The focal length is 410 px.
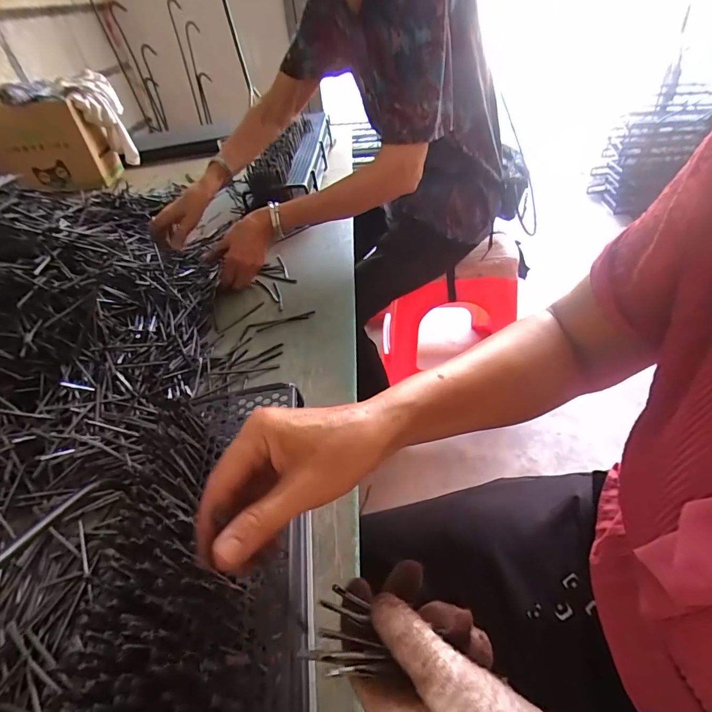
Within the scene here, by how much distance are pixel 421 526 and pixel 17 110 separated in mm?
1463

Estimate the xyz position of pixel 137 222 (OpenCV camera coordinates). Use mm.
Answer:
(-506, -309, 925)

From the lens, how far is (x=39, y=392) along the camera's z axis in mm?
539

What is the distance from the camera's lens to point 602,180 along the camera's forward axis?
2296 millimetres

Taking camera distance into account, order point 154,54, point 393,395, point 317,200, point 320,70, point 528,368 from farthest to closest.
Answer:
point 154,54
point 320,70
point 317,200
point 528,368
point 393,395

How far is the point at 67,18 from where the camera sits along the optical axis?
1636 millimetres

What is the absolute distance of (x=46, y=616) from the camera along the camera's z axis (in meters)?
0.362

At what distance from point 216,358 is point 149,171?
1092mm

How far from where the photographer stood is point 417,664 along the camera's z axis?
0.228 m

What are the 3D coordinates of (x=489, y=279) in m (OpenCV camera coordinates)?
(0.326, -0.191, 0.998)

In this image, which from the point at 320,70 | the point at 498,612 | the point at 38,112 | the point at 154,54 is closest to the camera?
the point at 498,612

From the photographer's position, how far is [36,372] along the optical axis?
54.0 centimetres

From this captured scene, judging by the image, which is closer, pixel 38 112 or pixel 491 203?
pixel 491 203

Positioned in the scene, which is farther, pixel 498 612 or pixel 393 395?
pixel 498 612

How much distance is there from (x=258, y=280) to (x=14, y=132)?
1021mm

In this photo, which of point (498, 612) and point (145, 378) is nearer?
point (498, 612)

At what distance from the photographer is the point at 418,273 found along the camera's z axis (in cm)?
89.9

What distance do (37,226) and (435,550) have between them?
2.251ft

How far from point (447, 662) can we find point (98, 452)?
0.419 m

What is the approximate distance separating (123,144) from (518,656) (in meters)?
1.585

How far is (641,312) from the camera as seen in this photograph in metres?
0.275

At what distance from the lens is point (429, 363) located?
145.5cm

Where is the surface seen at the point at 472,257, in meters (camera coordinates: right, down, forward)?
(0.283, -0.242, 0.990)
